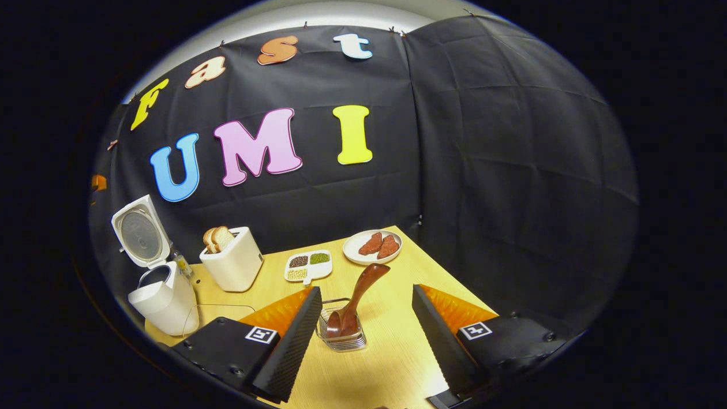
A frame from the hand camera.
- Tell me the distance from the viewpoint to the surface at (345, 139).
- 78.1 centimeters.
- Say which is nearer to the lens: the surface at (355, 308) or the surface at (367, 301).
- The surface at (355, 308).
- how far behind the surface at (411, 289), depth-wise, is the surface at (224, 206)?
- 23.0 centimeters.
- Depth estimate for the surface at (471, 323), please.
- 6.7 centimeters.
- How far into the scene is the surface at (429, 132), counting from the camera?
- 85.7 centimeters.
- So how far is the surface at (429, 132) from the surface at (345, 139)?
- 43.8 centimeters.
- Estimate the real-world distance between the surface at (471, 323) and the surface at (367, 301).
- 37.8 centimeters.
